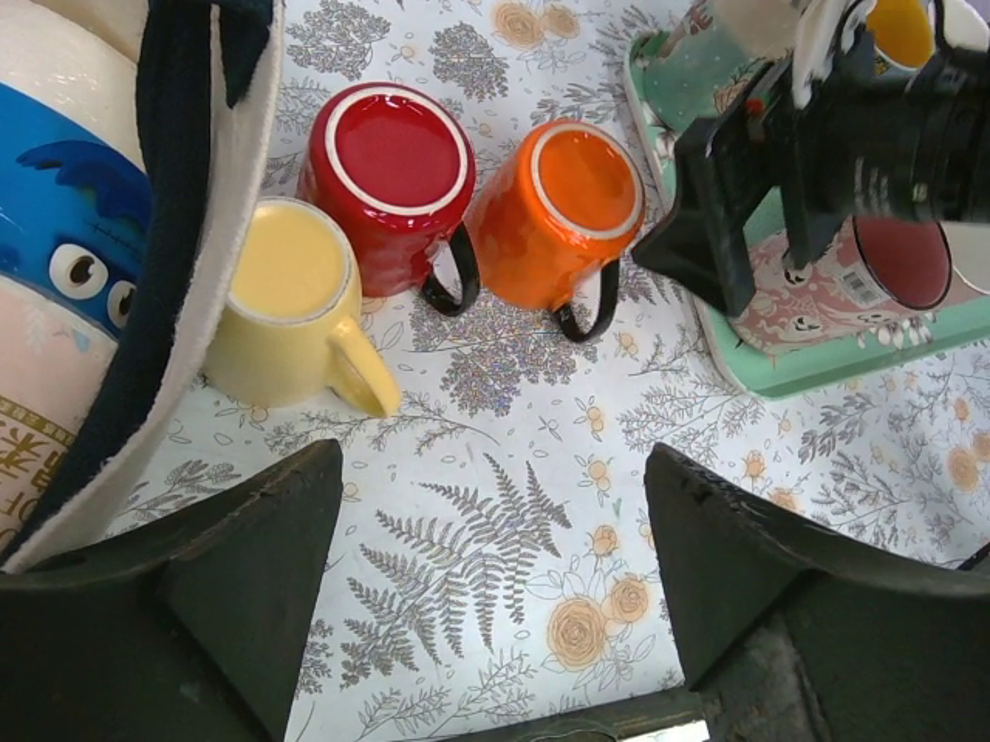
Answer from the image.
For the orange mug to get to the yellow cup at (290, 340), it must be dragged across the image to the left.
The way the yellow cup must go, vertically in the frame, to land at the orange mug is up.
